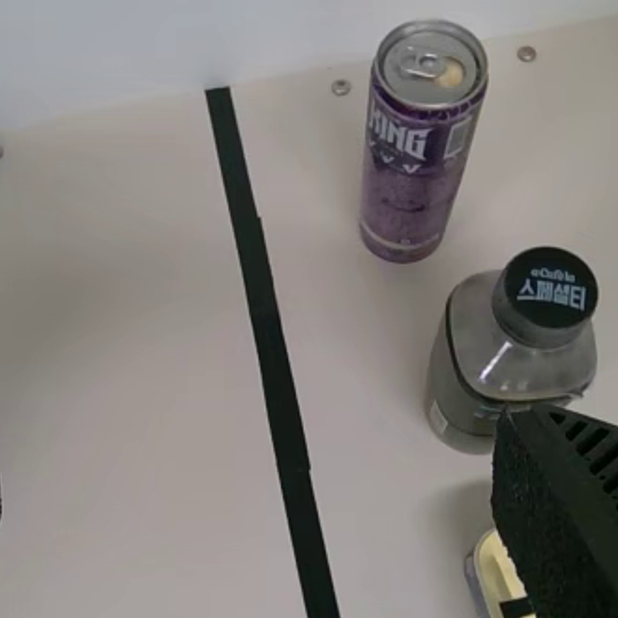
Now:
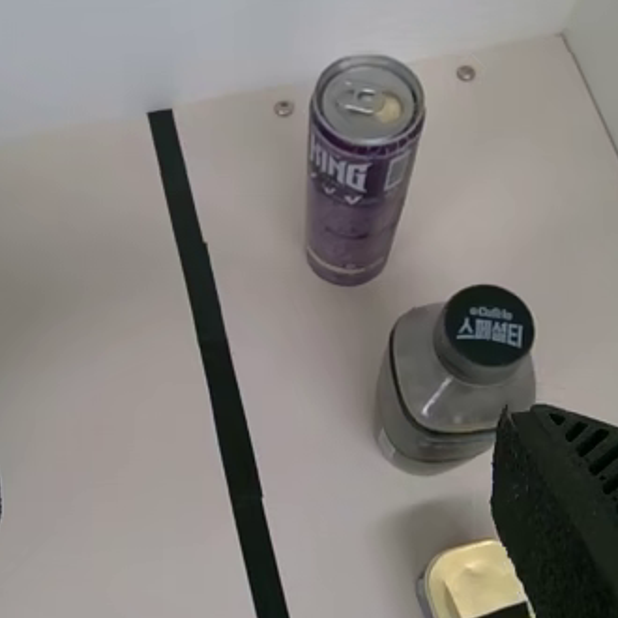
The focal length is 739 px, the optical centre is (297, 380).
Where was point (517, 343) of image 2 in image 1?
[580, 306]
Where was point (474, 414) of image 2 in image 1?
[533, 382]
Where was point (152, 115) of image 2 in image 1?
[210, 92]
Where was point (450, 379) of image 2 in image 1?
[509, 343]
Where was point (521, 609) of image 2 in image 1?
hidden
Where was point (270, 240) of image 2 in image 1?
[325, 217]
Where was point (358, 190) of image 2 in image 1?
[417, 157]
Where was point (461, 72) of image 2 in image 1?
[522, 52]
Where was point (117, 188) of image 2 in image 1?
[173, 163]
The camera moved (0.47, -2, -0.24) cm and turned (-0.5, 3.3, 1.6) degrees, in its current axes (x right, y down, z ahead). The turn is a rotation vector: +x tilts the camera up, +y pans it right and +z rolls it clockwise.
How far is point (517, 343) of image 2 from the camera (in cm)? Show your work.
Same point in image 1: (580, 306)
Lens distortion: small
With the camera's turn undone = (580, 306) rotated by (0.5, -3.3, -1.6) degrees = (530, 294)
Shift in y = 294 − 343 = -49 px
Pixels from centre = 294 − 380 = -86 px
Depth = (focal length × move down − pixels from centre × move ahead) ÷ shift = (739 × (-2) − (-86) × (-0.24)) ÷ (-49) = (-1478 − 20.64) ÷ (-49) = -1498.64 ÷ (-49) = 30.6 cm
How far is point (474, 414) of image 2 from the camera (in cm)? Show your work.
Same point in image 1: (533, 382)
Lens distortion: small
With the camera's turn undone = (533, 382) rotated by (0.5, -3.3, -1.6) degrees = (487, 370)
Shift in y = 370 − 414 = -44 px
Pixels from centre = 370 − 380 = -10 px
Depth = (focal length × move down − pixels from centre × move ahead) ÷ shift = (739 × (-2) − (-10) × (-0.24)) ÷ (-44) = (-1478 − 2.4) ÷ (-44) = -1480.4 ÷ (-44) = 33.6 cm
